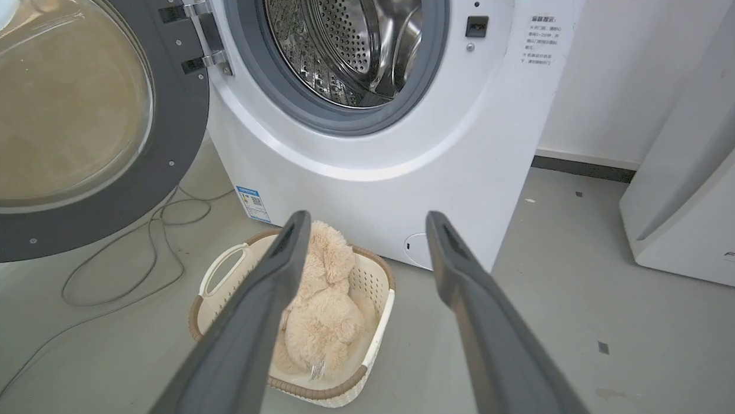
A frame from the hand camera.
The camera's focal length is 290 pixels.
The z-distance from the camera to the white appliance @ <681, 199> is 0.512 m.
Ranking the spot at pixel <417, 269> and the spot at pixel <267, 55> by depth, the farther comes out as the spot at pixel <417, 269>.
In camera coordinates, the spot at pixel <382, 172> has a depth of 0.501 m.
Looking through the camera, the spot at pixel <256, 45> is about 0.469 m away.
